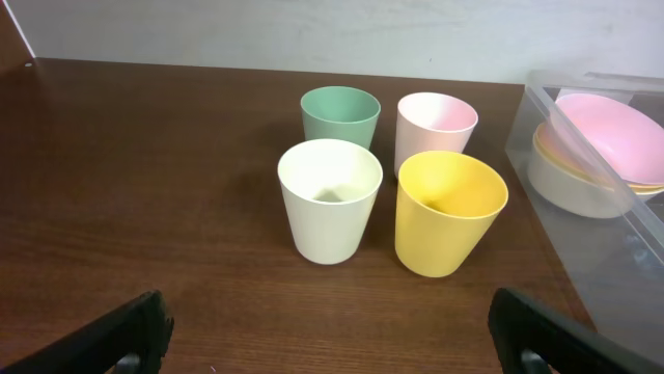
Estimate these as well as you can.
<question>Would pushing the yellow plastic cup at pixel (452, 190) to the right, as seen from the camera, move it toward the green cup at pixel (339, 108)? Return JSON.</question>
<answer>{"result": "no"}</answer>
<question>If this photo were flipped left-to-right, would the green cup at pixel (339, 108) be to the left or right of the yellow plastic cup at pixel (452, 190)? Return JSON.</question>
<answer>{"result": "right"}</answer>
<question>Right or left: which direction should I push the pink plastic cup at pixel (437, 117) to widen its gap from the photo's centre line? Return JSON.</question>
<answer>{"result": "right"}</answer>
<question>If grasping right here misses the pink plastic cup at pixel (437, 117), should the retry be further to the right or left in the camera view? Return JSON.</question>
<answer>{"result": "right"}</answer>
